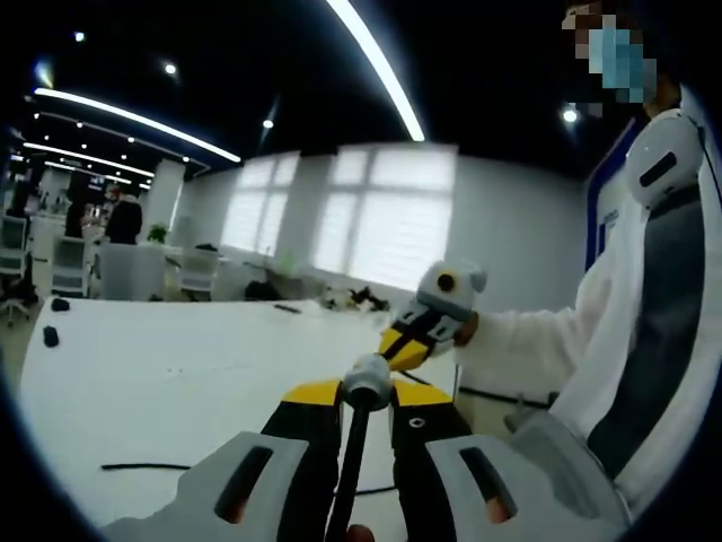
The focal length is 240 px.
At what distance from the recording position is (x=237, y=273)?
214.2cm

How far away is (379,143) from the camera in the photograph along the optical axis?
8.725 ft

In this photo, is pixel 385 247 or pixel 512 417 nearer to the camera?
pixel 512 417

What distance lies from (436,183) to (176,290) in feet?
10.328

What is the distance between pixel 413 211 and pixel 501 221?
93.5 centimetres

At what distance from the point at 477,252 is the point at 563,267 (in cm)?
93.6

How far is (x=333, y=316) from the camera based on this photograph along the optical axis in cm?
147.8

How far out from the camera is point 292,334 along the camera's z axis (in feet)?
3.208

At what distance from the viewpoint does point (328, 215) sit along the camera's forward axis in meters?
2.867

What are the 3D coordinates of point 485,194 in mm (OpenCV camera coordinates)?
(1238, -786, 2103)

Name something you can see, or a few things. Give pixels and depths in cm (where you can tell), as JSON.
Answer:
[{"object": "gland", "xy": [369, 383], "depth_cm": 9.4}, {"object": "cable", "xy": [348, 475]}]

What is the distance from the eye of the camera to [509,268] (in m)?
1.978

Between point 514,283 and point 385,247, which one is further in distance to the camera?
point 385,247

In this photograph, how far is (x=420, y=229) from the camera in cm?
240.2

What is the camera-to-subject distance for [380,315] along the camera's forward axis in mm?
1763

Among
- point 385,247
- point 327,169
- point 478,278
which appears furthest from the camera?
point 327,169

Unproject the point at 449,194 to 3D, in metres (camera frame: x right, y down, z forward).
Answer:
(0.898, -0.809, 2.286)

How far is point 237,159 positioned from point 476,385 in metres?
4.882
